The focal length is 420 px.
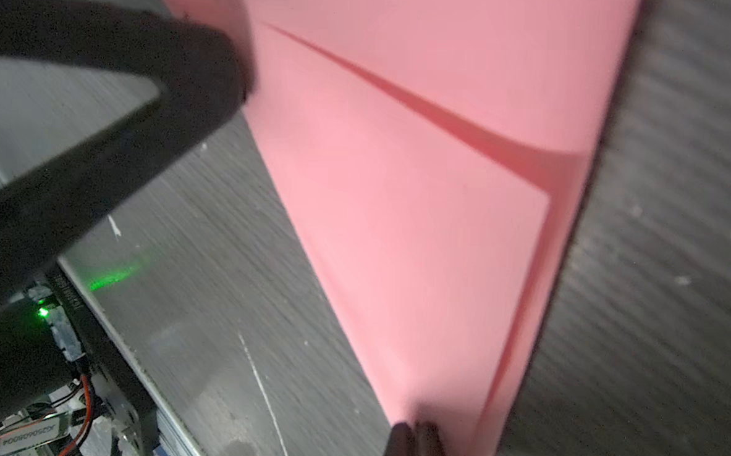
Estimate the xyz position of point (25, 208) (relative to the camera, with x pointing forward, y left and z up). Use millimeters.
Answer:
(80, 57, 4)

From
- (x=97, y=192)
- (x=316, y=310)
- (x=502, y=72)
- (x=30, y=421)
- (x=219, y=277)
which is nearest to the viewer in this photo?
(x=502, y=72)

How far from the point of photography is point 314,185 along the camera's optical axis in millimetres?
89

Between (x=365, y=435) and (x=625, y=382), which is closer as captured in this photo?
(x=625, y=382)

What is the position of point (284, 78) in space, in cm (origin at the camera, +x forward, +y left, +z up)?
(8.0, 1.5, 2.7)

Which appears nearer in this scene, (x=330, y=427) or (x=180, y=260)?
(x=330, y=427)

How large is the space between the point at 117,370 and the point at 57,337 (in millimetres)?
51

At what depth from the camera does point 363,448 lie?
0.119 metres

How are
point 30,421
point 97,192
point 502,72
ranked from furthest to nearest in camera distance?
point 30,421 > point 97,192 > point 502,72

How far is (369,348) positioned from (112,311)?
225 mm

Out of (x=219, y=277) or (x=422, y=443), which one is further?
(x=219, y=277)

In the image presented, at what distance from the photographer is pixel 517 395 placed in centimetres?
7.3

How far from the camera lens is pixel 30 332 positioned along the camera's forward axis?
11.76 inches

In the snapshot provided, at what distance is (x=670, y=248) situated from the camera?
0.153ft

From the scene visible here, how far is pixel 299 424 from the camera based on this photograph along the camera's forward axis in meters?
0.143

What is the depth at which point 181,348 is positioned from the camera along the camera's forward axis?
0.202 m

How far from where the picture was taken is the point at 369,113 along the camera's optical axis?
0.223 ft

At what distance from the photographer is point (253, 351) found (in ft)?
0.483

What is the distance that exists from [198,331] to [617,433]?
15.6cm

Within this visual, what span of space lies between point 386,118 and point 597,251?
0.120 feet

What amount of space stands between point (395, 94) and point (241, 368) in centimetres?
12.8

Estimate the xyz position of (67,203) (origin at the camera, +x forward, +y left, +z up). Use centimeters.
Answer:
(8.2, 5.2, 0.5)
